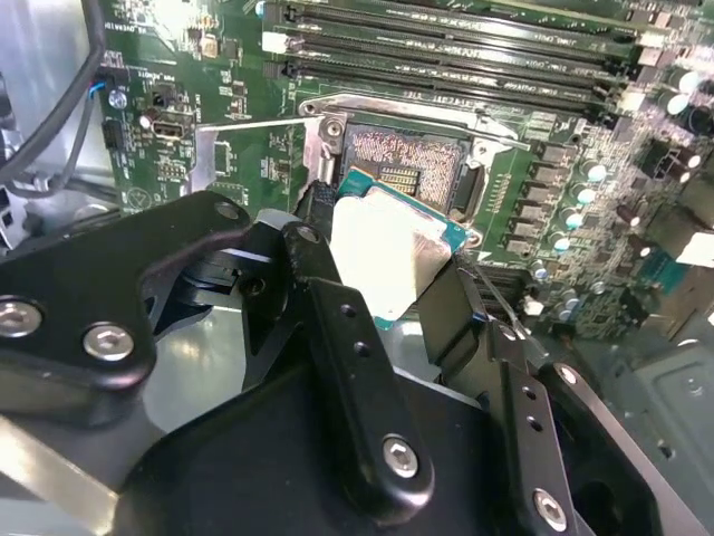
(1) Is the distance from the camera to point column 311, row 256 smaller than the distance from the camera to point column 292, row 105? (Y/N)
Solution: Y
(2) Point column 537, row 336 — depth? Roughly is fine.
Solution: 0.28m
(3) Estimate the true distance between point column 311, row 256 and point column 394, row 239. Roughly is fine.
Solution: 0.04m
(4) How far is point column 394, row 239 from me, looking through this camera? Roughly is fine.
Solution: 0.14m
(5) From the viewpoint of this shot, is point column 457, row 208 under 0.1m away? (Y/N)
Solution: N
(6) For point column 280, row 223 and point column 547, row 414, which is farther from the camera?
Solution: Point column 280, row 223
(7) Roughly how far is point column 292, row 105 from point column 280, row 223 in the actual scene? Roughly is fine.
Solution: 0.10m
